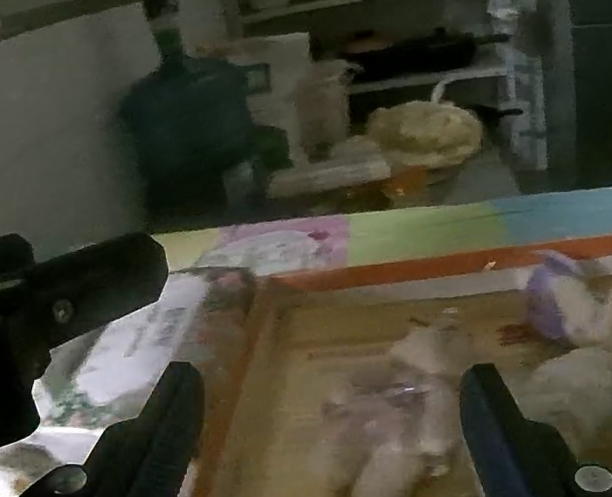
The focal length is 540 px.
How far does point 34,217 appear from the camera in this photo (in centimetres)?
77.6

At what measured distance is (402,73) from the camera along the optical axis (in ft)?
6.381

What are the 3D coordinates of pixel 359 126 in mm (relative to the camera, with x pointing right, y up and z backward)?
(169, 392, -1693)

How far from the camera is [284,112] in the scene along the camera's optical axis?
4.581ft

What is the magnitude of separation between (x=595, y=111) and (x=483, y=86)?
0.485m

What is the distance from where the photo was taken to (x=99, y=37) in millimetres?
1000

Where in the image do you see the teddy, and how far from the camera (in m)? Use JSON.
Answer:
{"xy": [392, 431], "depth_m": 0.222}

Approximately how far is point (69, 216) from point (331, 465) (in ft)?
2.587

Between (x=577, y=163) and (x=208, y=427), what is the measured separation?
6.367 ft

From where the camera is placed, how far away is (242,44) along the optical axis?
1.317m

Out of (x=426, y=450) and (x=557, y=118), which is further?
(x=557, y=118)

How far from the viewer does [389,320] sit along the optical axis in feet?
1.104

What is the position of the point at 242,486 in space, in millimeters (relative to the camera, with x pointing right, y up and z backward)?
(-32, -117, -246)

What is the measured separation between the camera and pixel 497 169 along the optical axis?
1.211 metres

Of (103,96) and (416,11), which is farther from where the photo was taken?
(416,11)

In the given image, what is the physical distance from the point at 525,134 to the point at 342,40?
861 mm

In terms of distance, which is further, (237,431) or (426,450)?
(237,431)

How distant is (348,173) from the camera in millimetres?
1065
